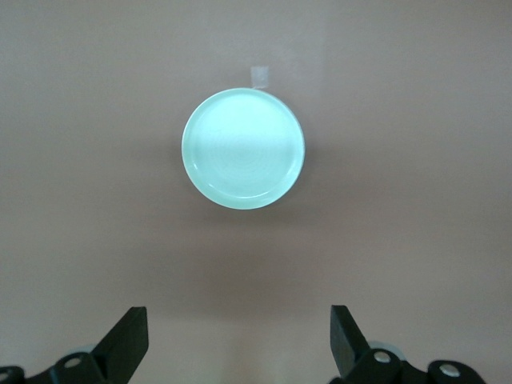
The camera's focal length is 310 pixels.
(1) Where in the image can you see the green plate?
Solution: (x=244, y=149)
